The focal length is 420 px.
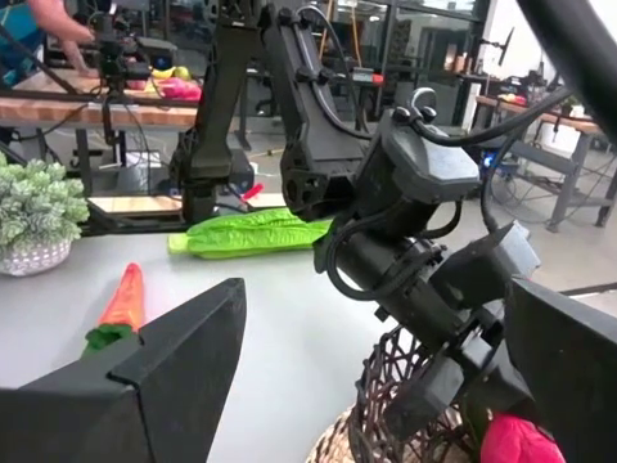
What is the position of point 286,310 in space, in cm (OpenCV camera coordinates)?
(-2.7, 10.0, 53.7)

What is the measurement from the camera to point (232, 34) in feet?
1.547

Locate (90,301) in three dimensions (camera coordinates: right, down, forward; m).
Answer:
(-0.258, 0.083, 0.521)

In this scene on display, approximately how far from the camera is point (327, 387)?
1.393ft

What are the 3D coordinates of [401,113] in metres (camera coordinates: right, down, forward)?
(0.062, -0.078, 0.271)

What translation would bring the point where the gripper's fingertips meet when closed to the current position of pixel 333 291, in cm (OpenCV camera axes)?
(1.6, 6.6, 47.8)

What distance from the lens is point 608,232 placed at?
311.7 centimetres

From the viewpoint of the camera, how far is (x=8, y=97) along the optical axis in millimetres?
1474

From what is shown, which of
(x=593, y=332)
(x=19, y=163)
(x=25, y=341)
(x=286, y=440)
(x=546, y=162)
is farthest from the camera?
(x=546, y=162)

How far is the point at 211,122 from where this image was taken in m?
0.585

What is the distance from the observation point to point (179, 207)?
0.756 meters

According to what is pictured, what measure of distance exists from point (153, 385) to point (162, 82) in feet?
5.641

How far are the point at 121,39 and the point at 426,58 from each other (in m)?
4.000

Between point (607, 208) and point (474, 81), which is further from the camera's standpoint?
point (474, 81)

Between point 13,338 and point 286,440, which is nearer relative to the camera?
point 286,440

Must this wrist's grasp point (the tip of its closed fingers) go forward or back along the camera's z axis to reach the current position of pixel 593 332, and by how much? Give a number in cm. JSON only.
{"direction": "back", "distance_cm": 3.8}

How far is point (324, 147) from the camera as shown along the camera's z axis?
13.40 inches

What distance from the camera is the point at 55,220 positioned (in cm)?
51.5

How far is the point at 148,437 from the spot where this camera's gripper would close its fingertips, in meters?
0.064

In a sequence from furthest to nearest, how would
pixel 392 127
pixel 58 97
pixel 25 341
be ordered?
pixel 58 97 > pixel 25 341 > pixel 392 127

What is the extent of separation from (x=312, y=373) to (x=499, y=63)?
4.189 m

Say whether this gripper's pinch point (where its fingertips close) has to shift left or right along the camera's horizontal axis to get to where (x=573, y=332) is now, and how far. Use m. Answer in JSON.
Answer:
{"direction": "right", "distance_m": 0.030}

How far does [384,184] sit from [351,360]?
25.9 centimetres

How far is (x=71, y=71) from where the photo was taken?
1.776m

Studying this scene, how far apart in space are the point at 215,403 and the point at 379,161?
8.26 inches

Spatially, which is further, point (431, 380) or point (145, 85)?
point (145, 85)
